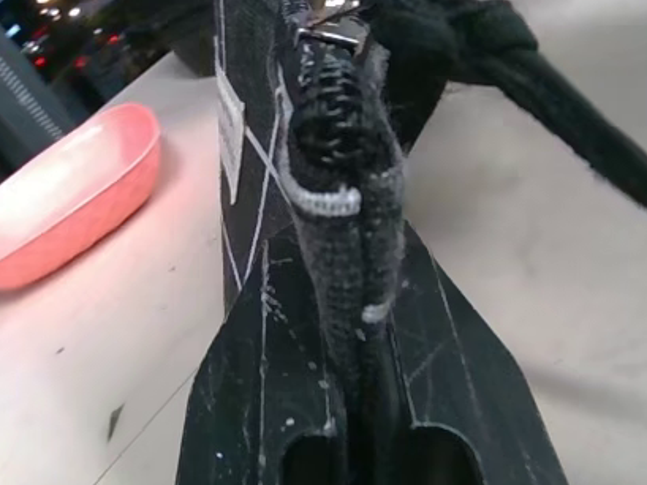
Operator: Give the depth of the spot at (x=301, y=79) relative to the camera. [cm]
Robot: 6.7
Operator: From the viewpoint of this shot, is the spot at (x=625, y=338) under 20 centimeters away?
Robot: yes
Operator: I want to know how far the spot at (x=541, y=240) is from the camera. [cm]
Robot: 18.4
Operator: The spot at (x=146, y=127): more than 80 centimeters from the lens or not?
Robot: no
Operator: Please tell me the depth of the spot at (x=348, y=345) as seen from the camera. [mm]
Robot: 65
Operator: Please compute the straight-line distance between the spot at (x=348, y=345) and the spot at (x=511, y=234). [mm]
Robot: 139
